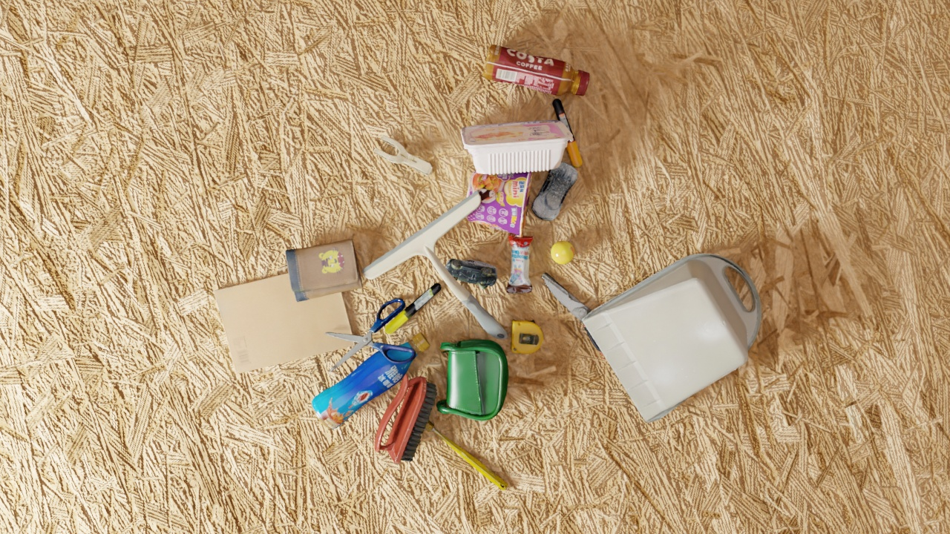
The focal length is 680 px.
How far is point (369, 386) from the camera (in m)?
1.113
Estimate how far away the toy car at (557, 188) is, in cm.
116.2
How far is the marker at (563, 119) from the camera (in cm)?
116.8
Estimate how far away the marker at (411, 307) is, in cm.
117.1
